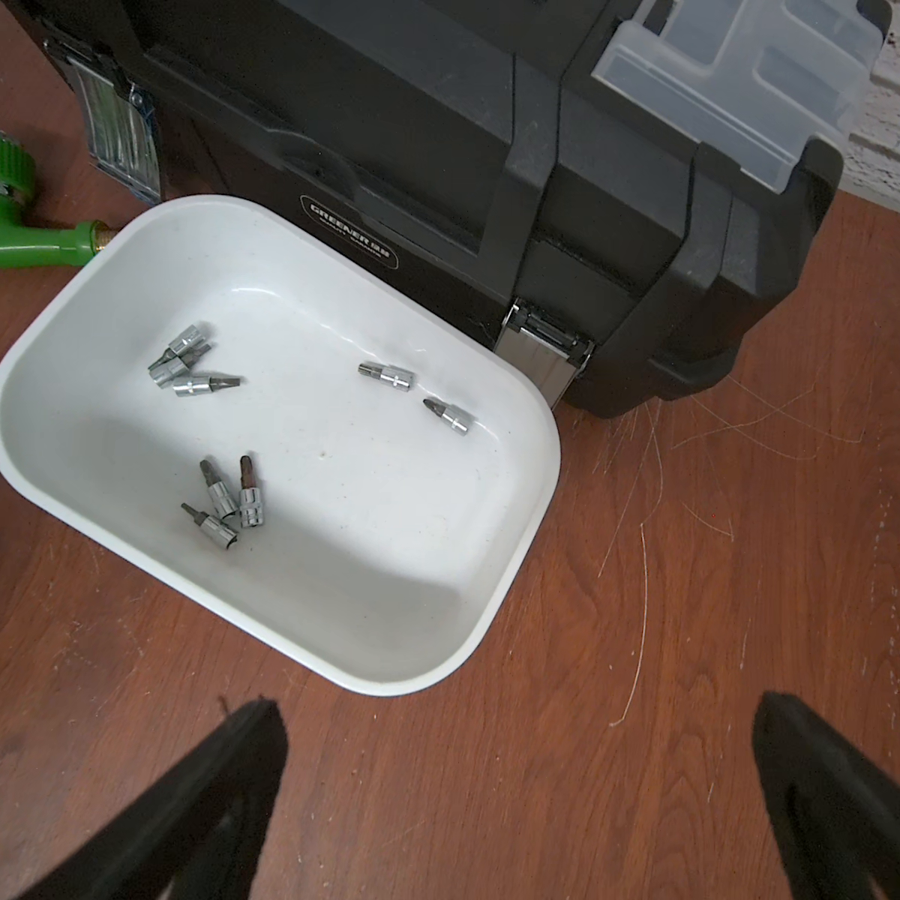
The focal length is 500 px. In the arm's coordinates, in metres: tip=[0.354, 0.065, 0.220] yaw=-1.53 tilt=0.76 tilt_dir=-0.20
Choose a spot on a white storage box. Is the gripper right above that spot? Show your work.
White storage box: pixel (370, 579)
Spot straight below the gripper: (457, 649)
Gap right in the picture ≈ -0.046 m
Gap up in the picture ≈ 0.030 m
Picture right, in the arm's axes = (cos(yaw), sin(yaw)) = (cos(-1.53), sin(-1.53)) = (0.041, -0.999)
Picture up, in the arm's axes = (-sin(yaw), cos(yaw)) = (0.999, 0.041)
Move = gap right × picture right + gap up × picture up = -0.046 × (0.041, -0.999) + 0.030 × (0.999, 0.041) = (0.028, 0.047) m
Target = tip + move = (0.354, 0.065) + (0.028, 0.047) = (0.382, 0.112) m
Distance to move = √(0.028² + 0.047²) = 0.055 m
Lined up (within 0.02 m)? 0.055 ≥ 0.02, so no
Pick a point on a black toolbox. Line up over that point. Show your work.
Black toolbox: pixel (424, 129)
Spot straight below the gripper: (457, 649)
Gap right in the picture ≈ -0.028 m
Gap up in the picture ≈ 0.182 m
Picture right, in the arm's axes = (cos(yaw), sin(yaw)) = (cos(-1.53), sin(-1.53)) = (0.041, -0.999)
Picture up, in the arm's axes = (-sin(yaw), cos(yaw)) = (0.999, 0.041)
Move = gap right × picture right + gap up × picture up = -0.028 × (0.041, -0.999) + 0.182 × (0.999, 0.041) = (0.181, 0.035) m
Target = tip + move = (0.354, 0.065) + (0.181, 0.035) = (0.535, 0.100) m
Distance to move = √(0.181² + 0.035²) = 0.184 m
Lined up before moving (within 0.02 m)? 0.184 ≥ 0.02, so no
